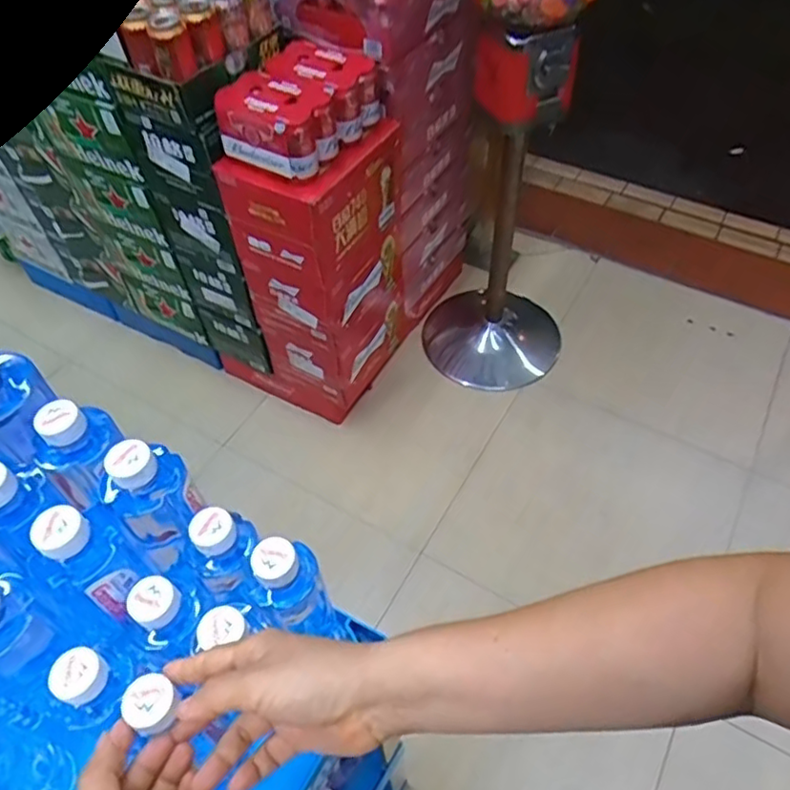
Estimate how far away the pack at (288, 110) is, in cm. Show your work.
Opposite edges: (215, 110), (384, 110)
Physical size ≈ 30.4 cm
Size in the image = 384 - 215 = 169 px
Focal length ≈ 620 px
Depth = focal length · physical size / size in the image = 620 · 30.4 / 169 = 111.5 cm
